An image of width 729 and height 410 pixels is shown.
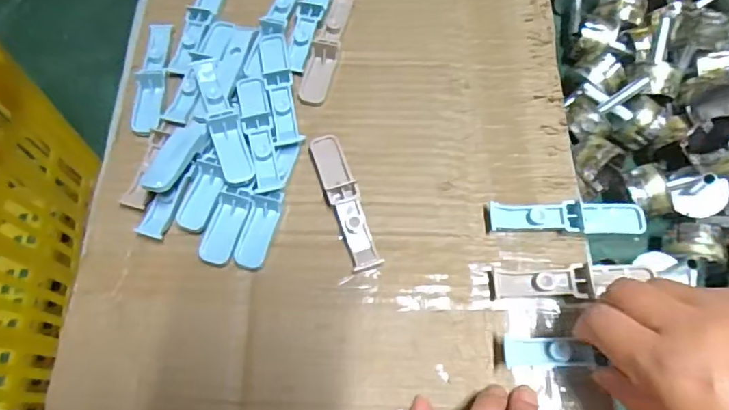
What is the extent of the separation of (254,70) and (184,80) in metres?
0.053

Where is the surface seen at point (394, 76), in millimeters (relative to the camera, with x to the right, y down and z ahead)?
(22, -98, 389)

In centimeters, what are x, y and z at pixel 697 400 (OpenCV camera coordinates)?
(13.9, 8.2, 22.0)

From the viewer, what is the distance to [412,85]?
388 millimetres

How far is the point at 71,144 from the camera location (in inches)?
19.04

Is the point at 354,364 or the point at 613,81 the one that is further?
the point at 613,81

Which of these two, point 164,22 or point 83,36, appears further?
point 83,36

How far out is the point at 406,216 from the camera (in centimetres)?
34.2

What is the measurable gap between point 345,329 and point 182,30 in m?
0.270

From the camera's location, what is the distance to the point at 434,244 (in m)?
0.337

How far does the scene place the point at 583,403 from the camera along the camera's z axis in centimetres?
30.7

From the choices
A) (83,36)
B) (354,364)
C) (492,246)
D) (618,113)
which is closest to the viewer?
(354,364)

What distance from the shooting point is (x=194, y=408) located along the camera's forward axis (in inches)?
11.87

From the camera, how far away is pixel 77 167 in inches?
19.33

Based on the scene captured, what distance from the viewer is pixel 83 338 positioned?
0.315m

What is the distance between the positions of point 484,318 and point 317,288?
106mm

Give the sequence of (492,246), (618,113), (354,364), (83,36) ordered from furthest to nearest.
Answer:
(83,36), (618,113), (492,246), (354,364)

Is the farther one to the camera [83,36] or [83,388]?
[83,36]

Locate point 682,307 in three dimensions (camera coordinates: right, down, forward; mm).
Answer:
(151, 49, 248)

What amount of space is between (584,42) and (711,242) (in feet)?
1.010

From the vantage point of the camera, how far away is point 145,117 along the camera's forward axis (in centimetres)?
37.0

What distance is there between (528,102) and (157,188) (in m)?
0.269

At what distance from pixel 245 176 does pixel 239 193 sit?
0.012 metres
